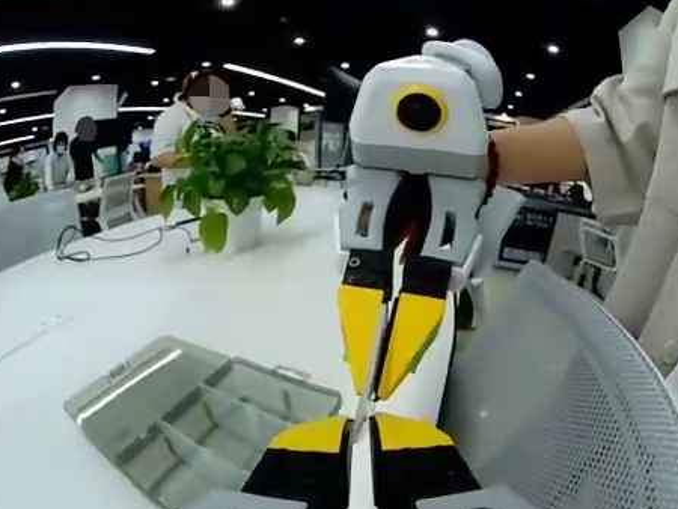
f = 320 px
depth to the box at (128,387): 24.2 cm
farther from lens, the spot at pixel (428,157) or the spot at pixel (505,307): the spot at pixel (505,307)
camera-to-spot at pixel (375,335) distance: 12.4 cm
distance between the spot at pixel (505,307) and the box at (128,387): 39.5 cm
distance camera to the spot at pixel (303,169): 72.1 cm
